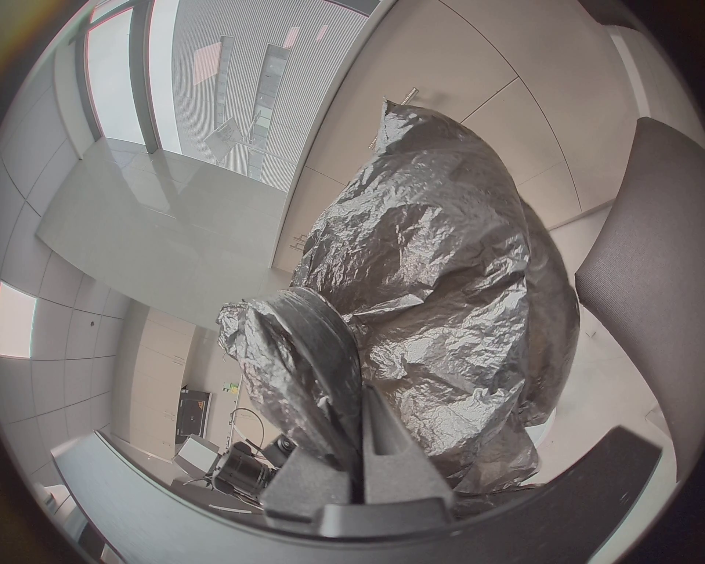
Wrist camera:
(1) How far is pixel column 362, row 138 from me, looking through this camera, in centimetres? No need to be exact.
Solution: 35 cm.
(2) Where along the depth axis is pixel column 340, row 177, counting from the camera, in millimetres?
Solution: I'd estimate 456 mm.
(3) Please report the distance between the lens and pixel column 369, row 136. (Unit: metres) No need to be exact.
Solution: Somewhere near 0.34 m.
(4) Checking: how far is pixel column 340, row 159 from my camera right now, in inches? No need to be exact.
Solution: Close to 16 in.
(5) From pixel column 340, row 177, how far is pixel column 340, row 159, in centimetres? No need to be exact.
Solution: It comes to 5 cm.
